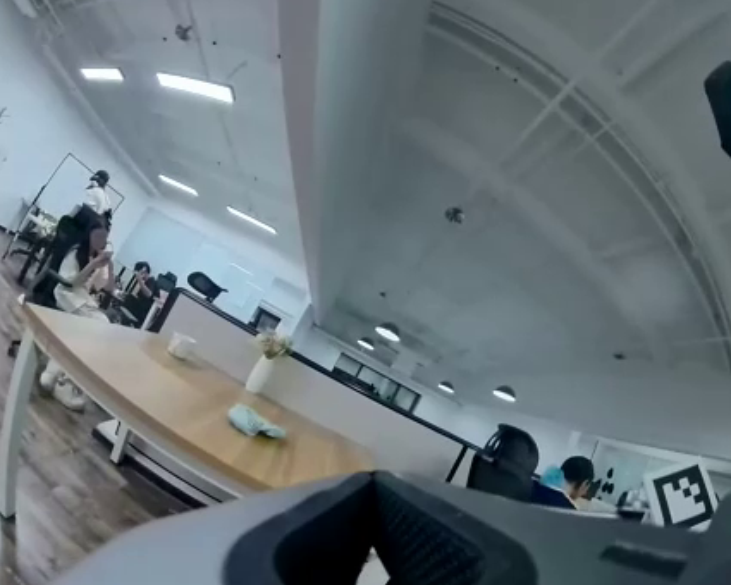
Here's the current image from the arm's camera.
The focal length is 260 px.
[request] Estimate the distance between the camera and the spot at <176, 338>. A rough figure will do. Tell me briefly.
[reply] The camera is 3 ft from the spot at <176, 338>.
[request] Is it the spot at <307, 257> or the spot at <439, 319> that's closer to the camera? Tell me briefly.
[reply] Looks like the spot at <307, 257>.
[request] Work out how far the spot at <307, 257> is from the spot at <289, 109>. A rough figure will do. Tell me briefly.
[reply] Best guess: 7 ft.
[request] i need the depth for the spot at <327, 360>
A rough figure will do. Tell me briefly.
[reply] Roughly 23 ft from the viewpoint.
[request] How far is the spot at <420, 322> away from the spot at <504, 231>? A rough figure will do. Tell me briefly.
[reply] They're about 10 ft apart.
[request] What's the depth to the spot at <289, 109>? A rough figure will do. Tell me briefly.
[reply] I'd estimate 4 ft.
